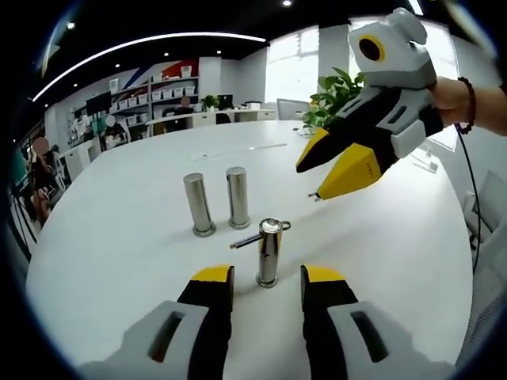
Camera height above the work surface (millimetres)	128
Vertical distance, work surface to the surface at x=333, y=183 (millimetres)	81
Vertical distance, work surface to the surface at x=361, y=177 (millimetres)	87
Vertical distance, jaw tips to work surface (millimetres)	19
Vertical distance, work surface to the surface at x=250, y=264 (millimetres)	0
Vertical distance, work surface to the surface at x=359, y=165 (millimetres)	96
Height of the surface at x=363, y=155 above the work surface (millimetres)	103
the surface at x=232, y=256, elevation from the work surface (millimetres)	0
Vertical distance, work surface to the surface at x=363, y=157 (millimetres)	102
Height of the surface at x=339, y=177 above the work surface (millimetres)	86
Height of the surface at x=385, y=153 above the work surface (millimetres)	108
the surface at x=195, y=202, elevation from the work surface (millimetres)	41
